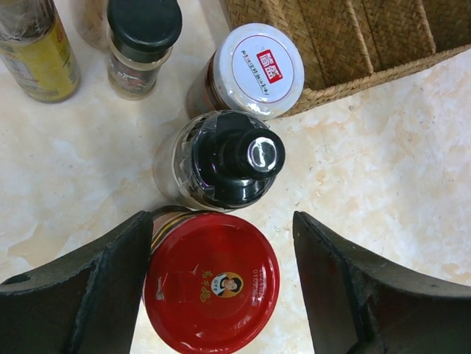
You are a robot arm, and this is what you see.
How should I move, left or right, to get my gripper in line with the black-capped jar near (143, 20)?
left
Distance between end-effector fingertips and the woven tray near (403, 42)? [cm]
30.4
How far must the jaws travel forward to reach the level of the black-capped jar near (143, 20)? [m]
0.093
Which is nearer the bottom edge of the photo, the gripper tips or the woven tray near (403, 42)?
the gripper tips
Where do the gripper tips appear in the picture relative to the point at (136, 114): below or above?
below
